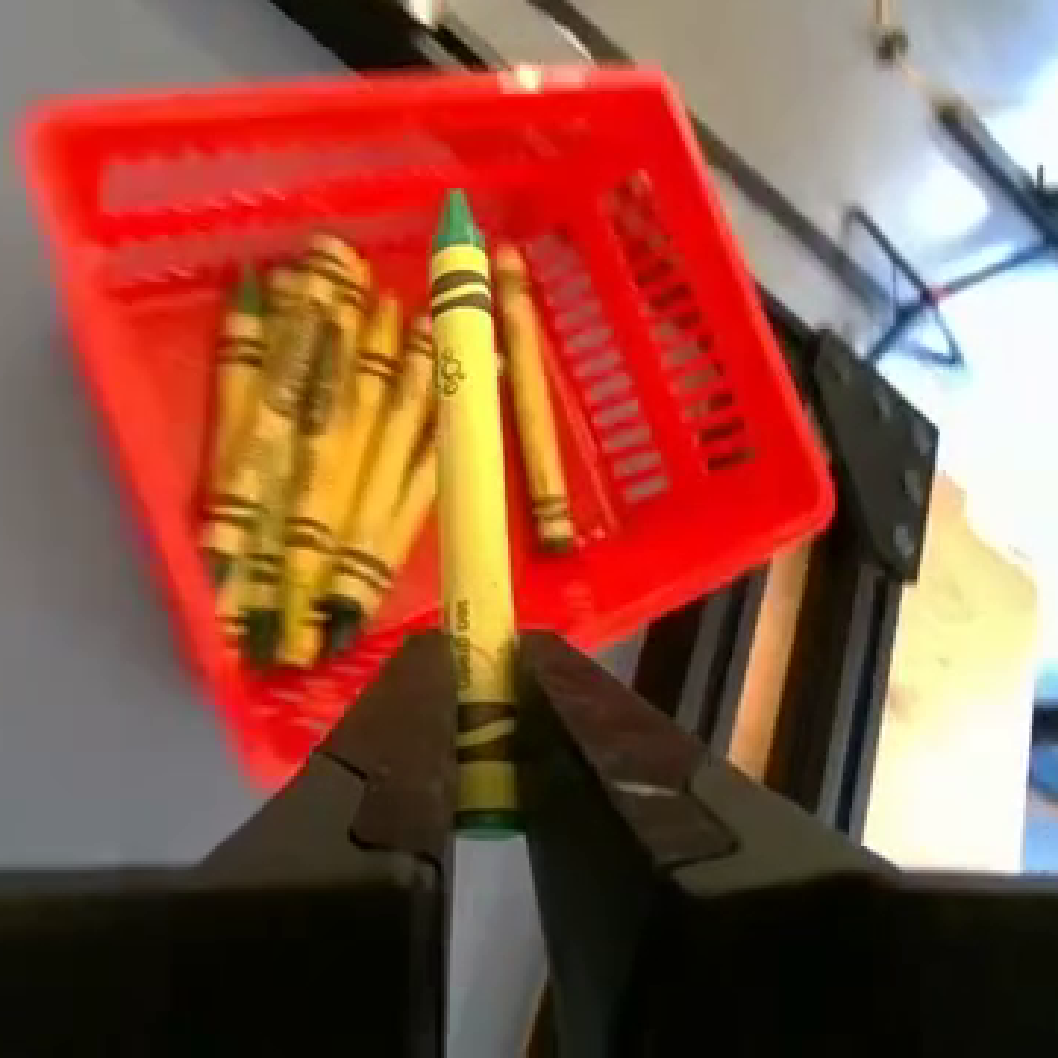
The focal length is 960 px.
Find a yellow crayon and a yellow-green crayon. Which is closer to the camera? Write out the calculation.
Yellow crayon: pixel (536, 430), depth ≈ 24.5 cm
Yellow-green crayon: pixel (471, 489), depth ≈ 11.6 cm
Comparison: 11.6 < 24.5
Answer: yellow-green crayon
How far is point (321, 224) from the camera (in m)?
0.215
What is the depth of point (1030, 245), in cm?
228.8
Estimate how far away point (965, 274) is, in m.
2.113
